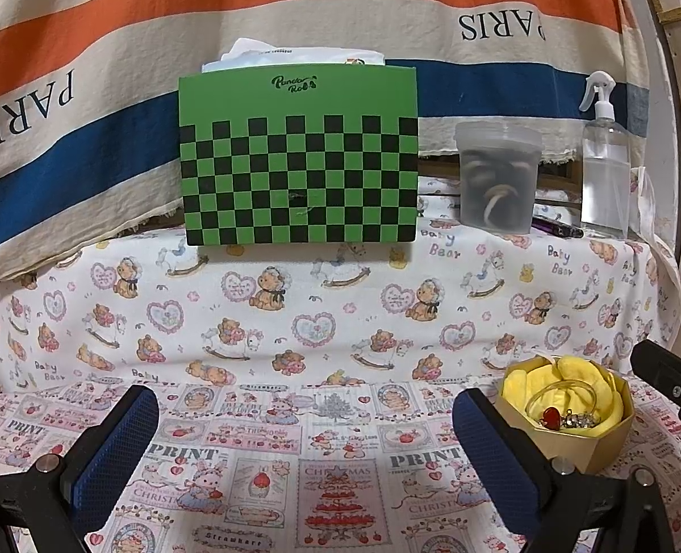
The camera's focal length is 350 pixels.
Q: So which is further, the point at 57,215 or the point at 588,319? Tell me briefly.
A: The point at 588,319 is the farther one.
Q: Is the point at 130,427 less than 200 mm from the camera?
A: yes
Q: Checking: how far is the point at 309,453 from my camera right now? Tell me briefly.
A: It's about 226 mm away.
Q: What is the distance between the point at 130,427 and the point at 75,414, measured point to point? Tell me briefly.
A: It's about 259 mm.
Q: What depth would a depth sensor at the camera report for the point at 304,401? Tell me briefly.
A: 290 mm.
